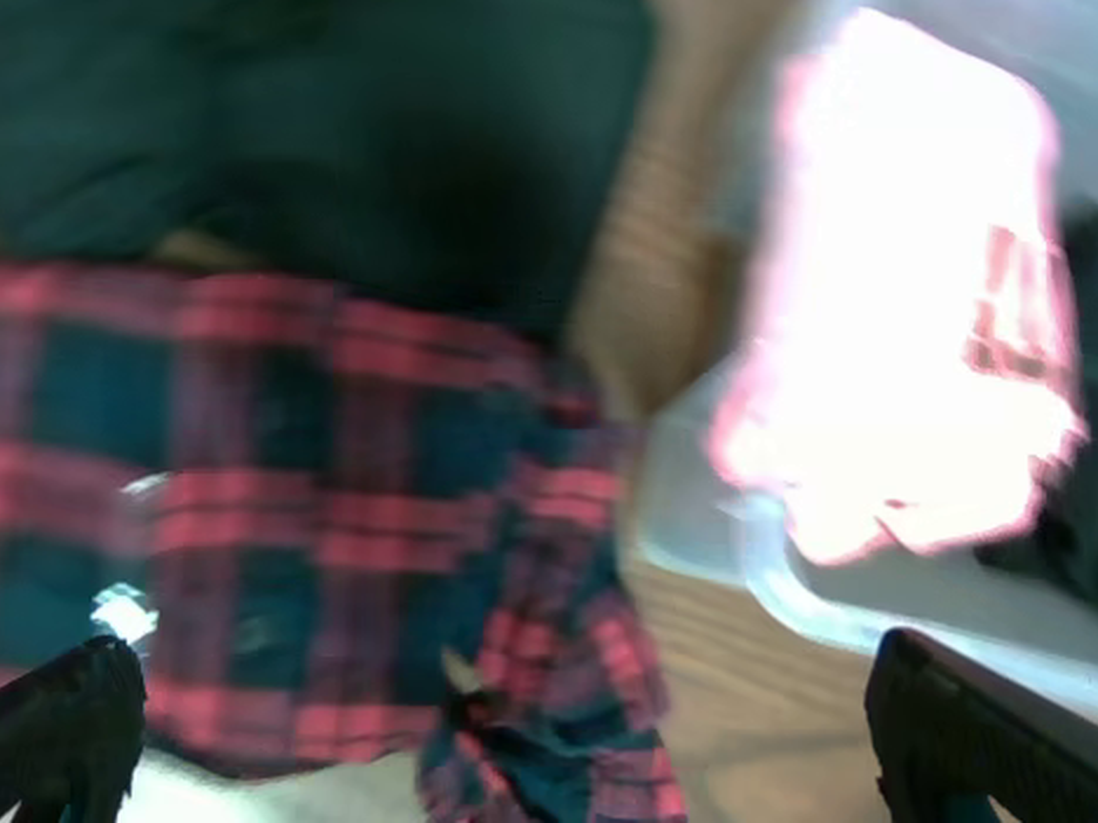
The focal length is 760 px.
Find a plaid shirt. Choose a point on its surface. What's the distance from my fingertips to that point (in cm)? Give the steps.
Where the fingertips would meet: pixel (480, 671), depth ≈ 9.5 cm
Plaid shirt: pixel (381, 533), depth ≈ 28.1 cm
Ahead = object depth - fingertip depth = 28.1 - 9.5 = 18.6 cm
Right of the fingertips ≈ -3.8 cm
Down from the fingertips ≈ 1.5 cm
Total distance = sqrt(ahead^2 + right^2 + down^2) = sqrt(18.6^2 + (-3.8)^2 + 1.5^2) = 19.0 cm
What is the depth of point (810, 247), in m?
0.304
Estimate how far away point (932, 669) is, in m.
0.081
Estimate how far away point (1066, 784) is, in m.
0.063
